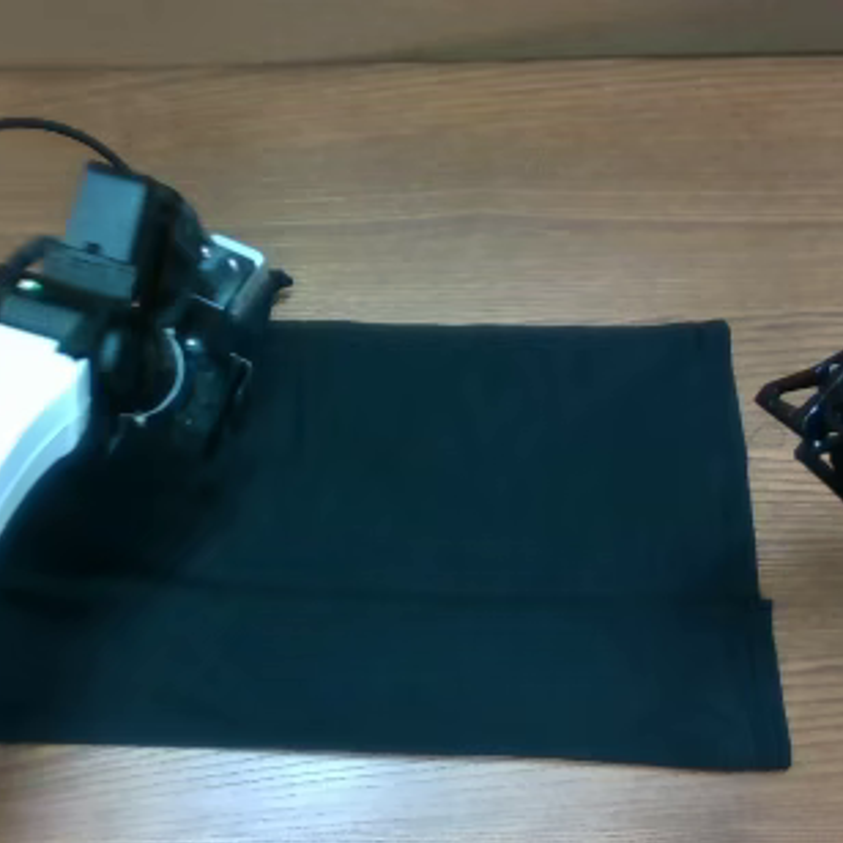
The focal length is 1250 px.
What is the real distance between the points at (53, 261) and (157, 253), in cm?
5.9
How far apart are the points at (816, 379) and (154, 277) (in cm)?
40.3
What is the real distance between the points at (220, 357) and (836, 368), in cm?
36.5
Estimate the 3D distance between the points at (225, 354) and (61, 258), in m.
0.137
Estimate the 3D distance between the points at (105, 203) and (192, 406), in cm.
15.2
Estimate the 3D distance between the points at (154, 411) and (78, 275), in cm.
12.2
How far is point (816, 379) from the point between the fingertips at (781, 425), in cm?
5.7
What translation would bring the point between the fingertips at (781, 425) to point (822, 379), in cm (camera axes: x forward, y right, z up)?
-5.3, 0.3, 2.5
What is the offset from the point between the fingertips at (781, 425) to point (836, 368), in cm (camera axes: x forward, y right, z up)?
-6.8, 0.4, 3.0
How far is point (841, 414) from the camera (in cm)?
70.1
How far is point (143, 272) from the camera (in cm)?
68.1
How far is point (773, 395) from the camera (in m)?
0.781
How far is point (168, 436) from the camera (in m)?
0.771
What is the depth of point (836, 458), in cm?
72.6
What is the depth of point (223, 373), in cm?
76.0
